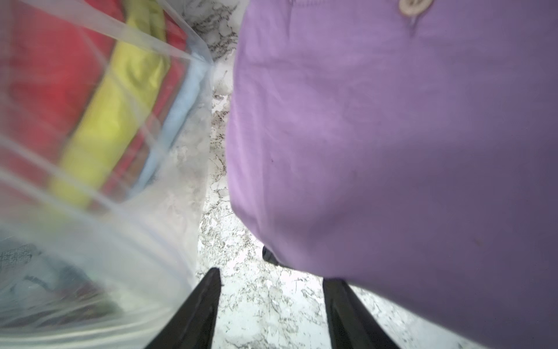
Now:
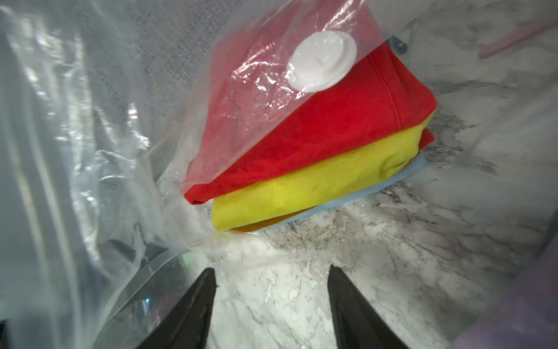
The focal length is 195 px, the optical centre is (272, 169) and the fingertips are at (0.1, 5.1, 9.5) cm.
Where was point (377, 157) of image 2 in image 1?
[118, 71]
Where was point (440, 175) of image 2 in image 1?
[228, 65]
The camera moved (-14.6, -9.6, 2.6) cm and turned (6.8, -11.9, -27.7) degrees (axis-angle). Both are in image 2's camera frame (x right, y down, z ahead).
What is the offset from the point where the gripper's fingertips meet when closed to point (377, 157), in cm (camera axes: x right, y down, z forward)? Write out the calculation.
In image 1: (118, 71)
Lens distortion: small
With the camera's turn undone = (118, 71) rotated by (-6.8, 11.9, 27.7) degrees = (227, 64)
Parallax in x = 227 - 377 = -150 px
Pixels from centre = 227 - 272 = -45 px
Depth = (focal length * move right - pixels from centre * move ahead) / parallax = (195 * (-14.6) - (-45) * 2.6) / (-150) = (-2847 - (-117)) / (-150) = -2730 / (-150) = 18.2 cm
Right of the camera = (x - centre x) * depth / focal length = (377 - 272) * 18.2 / 195 = 9.8 cm
Down from the camera = (y - centre y) * depth / focal length = (157 - 169) * 18.2 / 195 = -1.1 cm
From the fingertips = (right, down, depth) - fingertips = (9.8, -1.1, 18.2) - (0.1, 5.1, 9.5) = (9.7, -6.2, 8.7) cm
If I closed now, would that point be between the fingertips? no
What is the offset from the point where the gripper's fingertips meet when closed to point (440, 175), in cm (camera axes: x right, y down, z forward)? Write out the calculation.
In image 1: (228, 65)
Lens distortion: small
With the camera's turn undone = (228, 65) rotated by (-6.8, 11.9, 27.7) degrees = (314, 94)
Parallax in x = 314 - 440 = -126 px
Pixels from centre = 314 - 272 = 42 px
Depth = (focal length * move right - pixels from centre * move ahead) / parallax = (195 * (-14.6) - 42 * 2.6) / (-126) = (-2847 - 109.2) / (-126) = -2956.2 / (-126) = 23.5 cm
Right of the camera ≈ 20.4 cm
Down from the camera ≈ 0.7 cm
From the fingertips = (right, down, depth) - fingertips = (20.4, 0.7, 23.5) - (0.1, 5.1, 9.5) = (20.3, -4.4, 14.0) cm
If I closed now, would that point be between the fingertips? no
